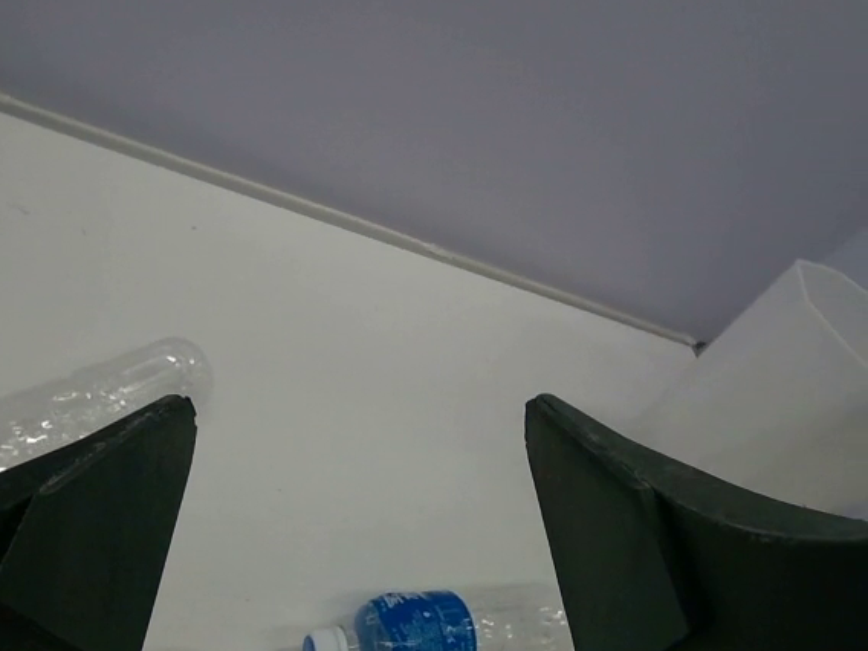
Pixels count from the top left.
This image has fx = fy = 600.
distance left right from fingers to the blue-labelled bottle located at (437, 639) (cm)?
right: 4.3
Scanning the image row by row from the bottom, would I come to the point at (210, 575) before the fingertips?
yes
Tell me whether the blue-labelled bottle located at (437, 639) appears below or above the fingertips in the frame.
below
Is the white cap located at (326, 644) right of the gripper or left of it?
left
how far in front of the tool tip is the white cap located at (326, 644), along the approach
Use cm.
0.8
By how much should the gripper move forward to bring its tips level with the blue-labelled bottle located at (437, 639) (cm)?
1.3
